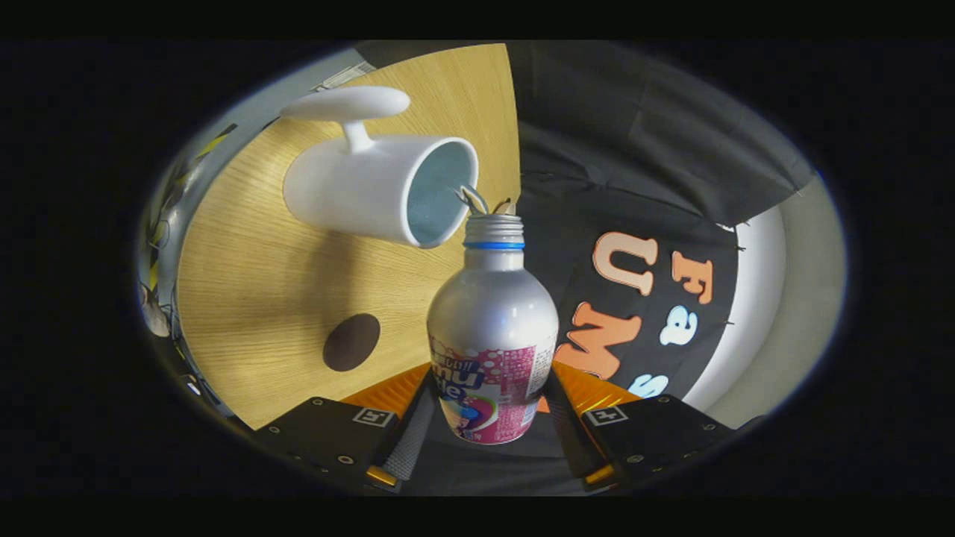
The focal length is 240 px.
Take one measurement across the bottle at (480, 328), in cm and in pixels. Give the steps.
Physical size ≈ 6.4 cm
Opposite edges: (427, 328), (557, 328)
Size in pixels = 557 − 427 = 130 px
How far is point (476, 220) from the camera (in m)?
0.111
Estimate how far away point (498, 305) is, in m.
0.102
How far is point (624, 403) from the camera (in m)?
0.076
